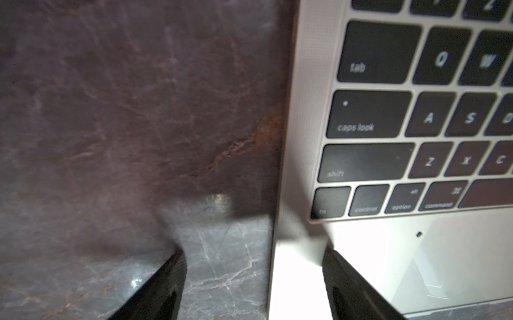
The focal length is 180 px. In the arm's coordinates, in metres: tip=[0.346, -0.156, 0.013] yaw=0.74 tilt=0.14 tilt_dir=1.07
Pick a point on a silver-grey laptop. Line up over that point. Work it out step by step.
Silver-grey laptop: at (396, 180)
Spot straight below the gripper: (253, 251)
Error right in the picture ≈ 0.065 m
Error up in the picture ≈ 0.043 m
Picture right, in the arm's axes = (cos(yaw), sin(yaw)) = (cos(0.74), sin(0.74)) = (0.738, 0.674)
Picture up, in the arm's axes = (-sin(yaw), cos(yaw)) = (-0.674, 0.738)
Move = error right × picture right + error up × picture up = 0.065 × (0.738, 0.674) + 0.043 × (-0.674, 0.738) = (0.019, 0.076) m
Target = tip + move = (0.346, -0.156) + (0.019, 0.076) = (0.365, -0.080) m
Length of the move = √(0.019² + 0.076²) = 0.078 m
Lined up already (within 0.02 m)? 0.078 ≥ 0.02, so no
